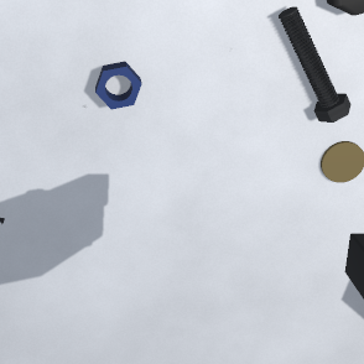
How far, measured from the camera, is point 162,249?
0.289 m

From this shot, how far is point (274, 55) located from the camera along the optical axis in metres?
0.257

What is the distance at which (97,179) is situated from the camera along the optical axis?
270 millimetres

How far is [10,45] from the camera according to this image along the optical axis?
0.240m

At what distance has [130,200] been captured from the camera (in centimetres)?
27.6

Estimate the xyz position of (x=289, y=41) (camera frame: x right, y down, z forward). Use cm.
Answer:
(4.3, -5.6, 25.5)

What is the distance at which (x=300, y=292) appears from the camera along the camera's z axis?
30.9 cm

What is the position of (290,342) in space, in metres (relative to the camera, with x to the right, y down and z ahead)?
(0.053, 0.078, 0.321)

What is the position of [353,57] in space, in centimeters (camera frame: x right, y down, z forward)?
(6.9, -5.1, 26.2)

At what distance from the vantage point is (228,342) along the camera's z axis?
1.038 feet

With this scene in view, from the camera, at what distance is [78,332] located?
303mm

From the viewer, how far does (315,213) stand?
0.956 ft
